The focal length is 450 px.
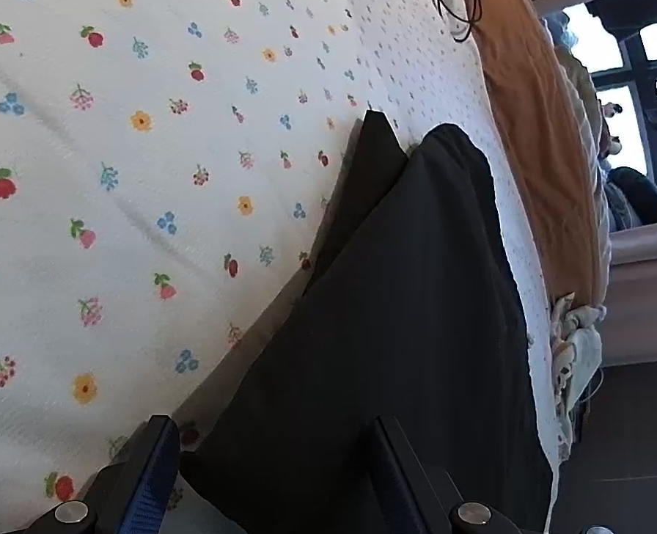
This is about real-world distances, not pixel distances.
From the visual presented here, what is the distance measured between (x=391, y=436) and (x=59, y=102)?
12.0 centimetres

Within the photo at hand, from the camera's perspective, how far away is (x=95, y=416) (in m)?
0.091

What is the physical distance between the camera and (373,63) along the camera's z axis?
293mm

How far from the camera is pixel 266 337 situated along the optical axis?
14.9 centimetres

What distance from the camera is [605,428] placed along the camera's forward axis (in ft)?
5.614

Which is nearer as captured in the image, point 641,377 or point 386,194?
point 386,194

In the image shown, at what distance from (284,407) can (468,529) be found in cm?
6.8

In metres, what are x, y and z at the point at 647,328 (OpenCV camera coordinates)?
(1.492, 0.241, 1.684)

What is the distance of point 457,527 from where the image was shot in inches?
2.75

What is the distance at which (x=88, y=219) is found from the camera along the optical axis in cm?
9.9

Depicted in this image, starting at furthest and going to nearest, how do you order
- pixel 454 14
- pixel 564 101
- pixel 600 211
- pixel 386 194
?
pixel 600 211 → pixel 564 101 → pixel 454 14 → pixel 386 194

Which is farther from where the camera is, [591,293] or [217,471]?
[591,293]

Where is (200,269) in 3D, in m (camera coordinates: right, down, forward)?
(-0.038, 0.001, 0.129)

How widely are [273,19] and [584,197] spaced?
893 millimetres

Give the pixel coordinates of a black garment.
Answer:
[413, 326]

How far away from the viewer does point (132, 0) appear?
0.395ft

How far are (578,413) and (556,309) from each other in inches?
40.25

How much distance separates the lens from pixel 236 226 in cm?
14.6
